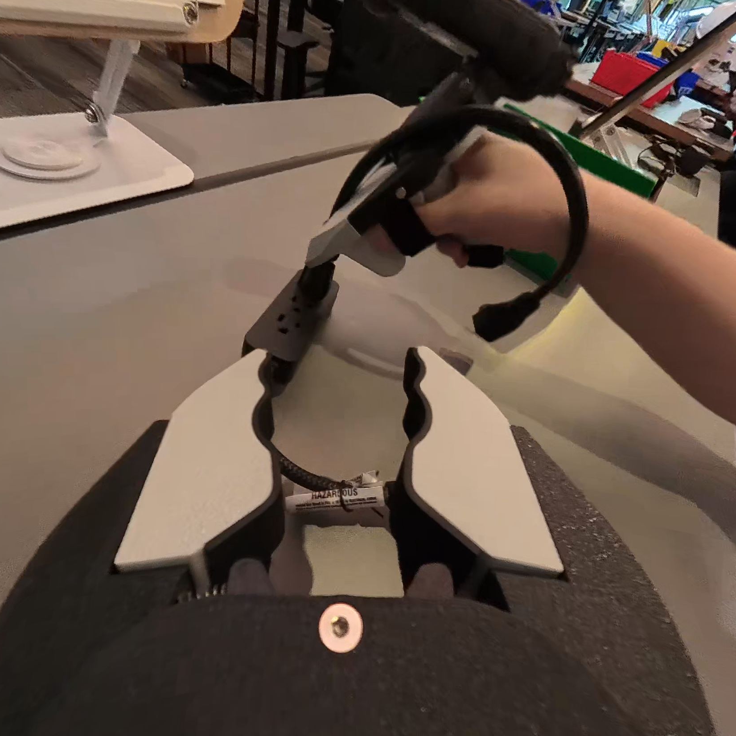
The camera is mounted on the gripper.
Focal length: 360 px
point (729, 119) z-depth	172.0 cm.
the grey table @ (55, 341) distance from lens	22.6 cm.
closer: point (712, 437) or the black power strip @ (287, 318)	The black power strip @ (287, 318).
camera range to point (712, 682)	22.7 cm.
more remote of point (241, 320) and point (30, 490)	Point (241, 320).
range to point (95, 150)	35.1 cm.
